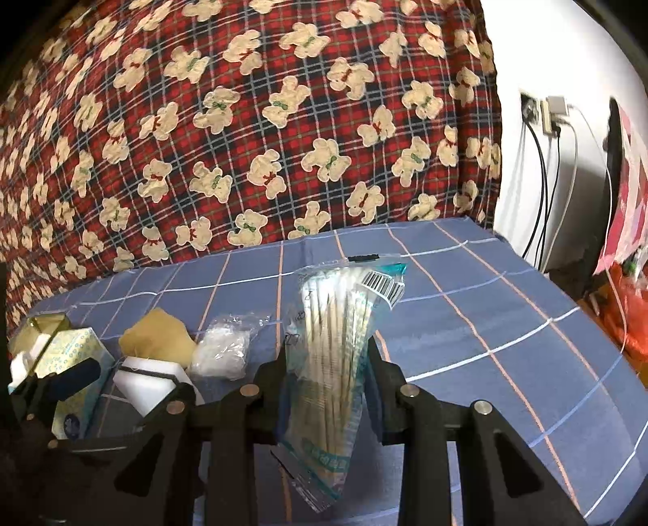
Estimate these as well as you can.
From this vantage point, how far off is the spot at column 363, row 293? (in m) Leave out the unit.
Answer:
0.113
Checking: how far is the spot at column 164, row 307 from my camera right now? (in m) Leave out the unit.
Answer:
0.280
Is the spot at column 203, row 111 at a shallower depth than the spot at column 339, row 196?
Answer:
yes
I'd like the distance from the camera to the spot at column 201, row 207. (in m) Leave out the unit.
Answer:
0.362
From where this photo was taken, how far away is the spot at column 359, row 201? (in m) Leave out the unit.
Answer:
0.399
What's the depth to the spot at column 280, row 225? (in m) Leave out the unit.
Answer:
0.407
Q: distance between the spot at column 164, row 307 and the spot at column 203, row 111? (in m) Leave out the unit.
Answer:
0.286
